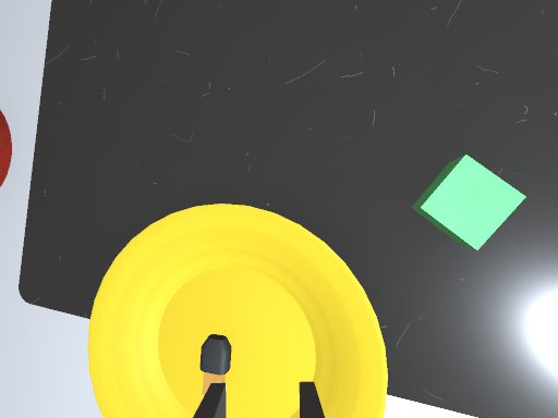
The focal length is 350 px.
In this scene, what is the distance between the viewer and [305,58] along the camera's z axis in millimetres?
212

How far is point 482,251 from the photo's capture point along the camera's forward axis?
19.2cm

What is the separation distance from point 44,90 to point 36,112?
17 millimetres

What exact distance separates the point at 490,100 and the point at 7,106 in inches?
12.85

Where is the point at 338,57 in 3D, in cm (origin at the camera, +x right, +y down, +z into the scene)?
(3.5, -8.9, 20.8)

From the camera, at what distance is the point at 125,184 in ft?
0.79

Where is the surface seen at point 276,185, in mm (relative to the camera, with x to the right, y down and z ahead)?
(-2, -14, 217)

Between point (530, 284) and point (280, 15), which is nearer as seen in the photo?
point (530, 284)

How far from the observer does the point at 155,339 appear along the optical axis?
0.23 meters

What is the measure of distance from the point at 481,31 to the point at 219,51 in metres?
0.15

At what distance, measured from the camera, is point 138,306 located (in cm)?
22.7

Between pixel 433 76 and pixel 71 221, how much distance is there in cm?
25.2

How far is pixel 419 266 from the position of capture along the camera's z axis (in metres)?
0.20

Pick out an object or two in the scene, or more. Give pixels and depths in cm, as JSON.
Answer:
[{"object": "plug", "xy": [215, 359], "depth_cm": 20.9}, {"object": "block", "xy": [468, 201], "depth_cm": 16.4}, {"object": "plate", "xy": [240, 298], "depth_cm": 21.8}]

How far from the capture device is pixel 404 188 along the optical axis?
200 mm

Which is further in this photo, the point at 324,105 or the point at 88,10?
the point at 88,10

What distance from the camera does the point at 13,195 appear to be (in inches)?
10.40
